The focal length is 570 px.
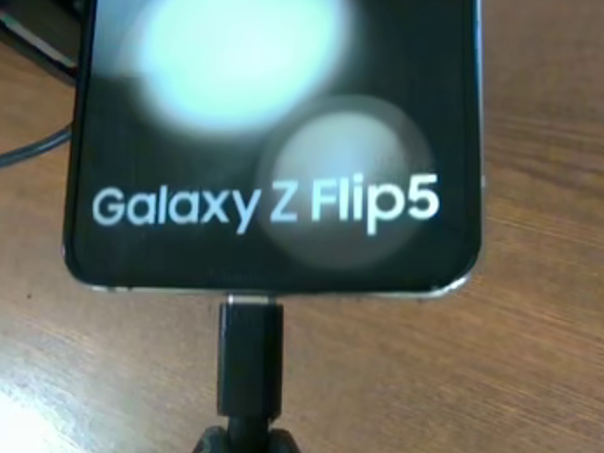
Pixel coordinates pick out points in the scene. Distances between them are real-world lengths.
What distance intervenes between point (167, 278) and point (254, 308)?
0.050 feet

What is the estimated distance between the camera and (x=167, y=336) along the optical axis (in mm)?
339

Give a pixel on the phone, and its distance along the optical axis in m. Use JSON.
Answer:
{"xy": [275, 109], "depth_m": 0.094}

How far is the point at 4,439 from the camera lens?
1.138 ft

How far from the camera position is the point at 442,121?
0.293 feet

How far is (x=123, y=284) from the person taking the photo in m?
0.09

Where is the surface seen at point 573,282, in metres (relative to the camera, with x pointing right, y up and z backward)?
(0.131, -0.028, -0.286)

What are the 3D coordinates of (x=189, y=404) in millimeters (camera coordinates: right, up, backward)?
(-65, -103, -320)

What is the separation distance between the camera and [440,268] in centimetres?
8.5

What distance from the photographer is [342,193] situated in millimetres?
90

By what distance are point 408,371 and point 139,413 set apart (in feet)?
0.52

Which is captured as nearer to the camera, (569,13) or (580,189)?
(580,189)

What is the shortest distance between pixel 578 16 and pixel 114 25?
0.31 metres

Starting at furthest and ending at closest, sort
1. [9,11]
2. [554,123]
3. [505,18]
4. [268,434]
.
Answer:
1. [505,18]
2. [554,123]
3. [9,11]
4. [268,434]

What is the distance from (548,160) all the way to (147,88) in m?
0.26

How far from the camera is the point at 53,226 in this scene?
394 mm

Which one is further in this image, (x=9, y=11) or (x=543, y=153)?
(x=543, y=153)

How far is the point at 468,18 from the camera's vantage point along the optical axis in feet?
0.30
